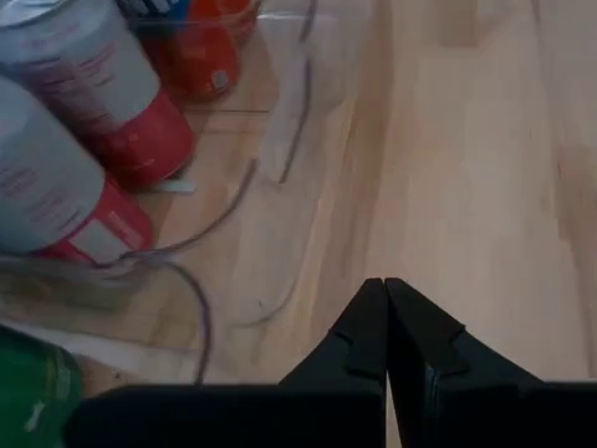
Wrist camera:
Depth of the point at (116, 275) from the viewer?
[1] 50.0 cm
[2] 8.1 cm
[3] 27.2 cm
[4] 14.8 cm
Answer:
3
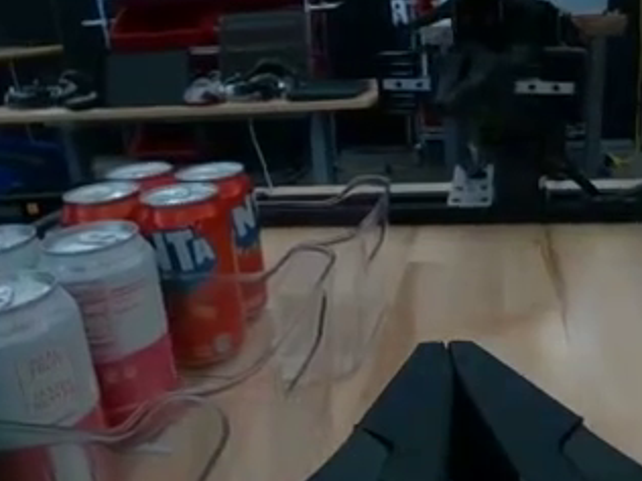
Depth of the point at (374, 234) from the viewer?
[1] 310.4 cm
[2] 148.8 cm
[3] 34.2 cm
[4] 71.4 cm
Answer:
4
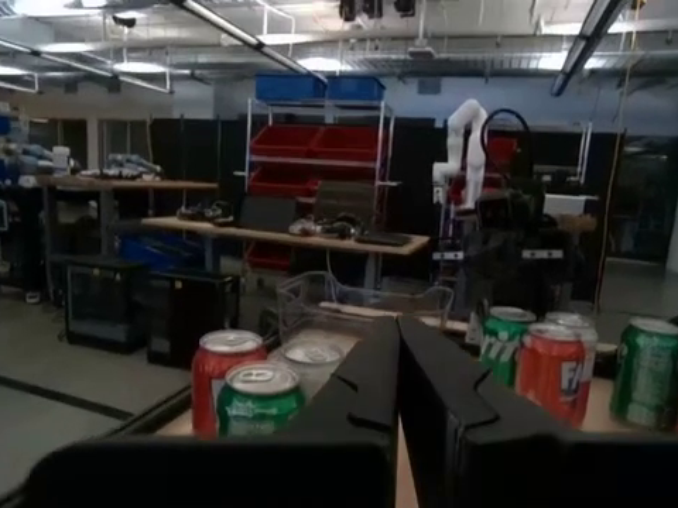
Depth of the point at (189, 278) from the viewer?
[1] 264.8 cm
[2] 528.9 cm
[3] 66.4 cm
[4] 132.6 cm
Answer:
1
